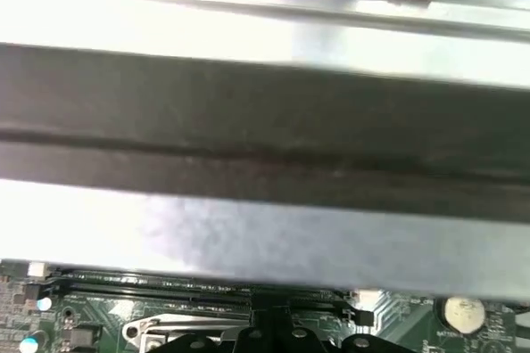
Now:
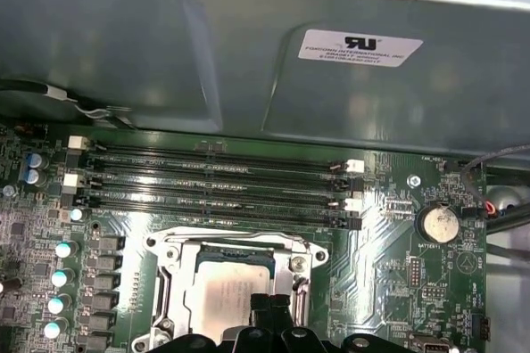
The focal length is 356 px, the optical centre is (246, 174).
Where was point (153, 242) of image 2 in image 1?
[133, 331]
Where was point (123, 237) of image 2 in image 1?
[100, 327]
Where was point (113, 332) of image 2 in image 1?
out of view
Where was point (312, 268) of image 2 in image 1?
out of view
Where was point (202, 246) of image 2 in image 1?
hidden
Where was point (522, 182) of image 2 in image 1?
out of view
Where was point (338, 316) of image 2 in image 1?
out of view
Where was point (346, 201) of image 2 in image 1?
[356, 290]
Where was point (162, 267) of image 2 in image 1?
out of view
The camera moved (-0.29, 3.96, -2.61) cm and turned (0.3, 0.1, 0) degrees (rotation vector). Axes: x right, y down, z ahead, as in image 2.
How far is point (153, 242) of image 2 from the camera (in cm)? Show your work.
Same point in image 1: (133, 331)
Lens distortion: small
Without the rotation = (133, 331) rotated by (-0.3, -0.1, 0) degrees = (132, 333)
Disparity in y = 333 - 242 = 91 px
Pixels from centre = 333 - 174 = 159 px
Depth = (focal length × move down - pixels from centre × move ahead) / disparity = (356 × 3.96 - 159 × (-2.61)) / 91 = (1409.76 - (-414.99)) / 91 = 1824.75 / 91 = 20.1 cm
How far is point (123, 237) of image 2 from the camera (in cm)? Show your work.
Same point in image 1: (100, 327)
Lens distortion: small
Without the rotation = (100, 327) rotated by (-0.3, -0.1, 0) degrees = (99, 329)
Disparity in y = 329 - 237 = 92 px
Pixels from centre = 329 - 174 = 155 px
Depth = (focal length × move down - pixels from centre × move ahead) / disparity = (356 × 3.96 - 155 × (-2.61)) / 92 = (1409.76 - (-404.55)) / 92 = 1814.31 / 92 = 19.7 cm
